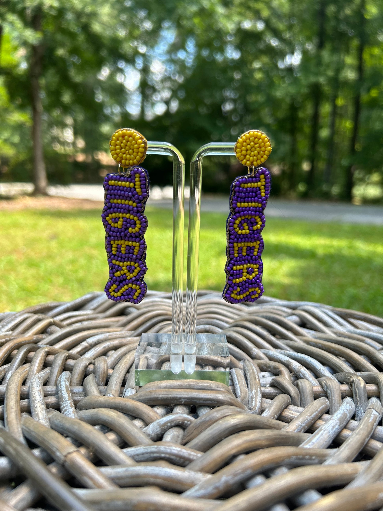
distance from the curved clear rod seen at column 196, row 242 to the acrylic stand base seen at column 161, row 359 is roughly 58 mm
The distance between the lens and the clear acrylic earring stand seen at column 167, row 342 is 322 mm.
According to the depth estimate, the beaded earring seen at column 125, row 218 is 300 mm from the camera.
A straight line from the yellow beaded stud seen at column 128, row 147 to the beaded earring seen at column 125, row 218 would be 32 mm long.
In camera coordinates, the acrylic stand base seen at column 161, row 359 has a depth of 308 mm.
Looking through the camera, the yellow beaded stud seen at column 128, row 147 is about 297 mm away.
